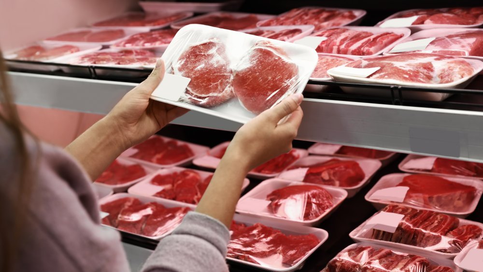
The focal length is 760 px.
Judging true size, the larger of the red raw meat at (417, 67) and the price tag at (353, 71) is the red raw meat.
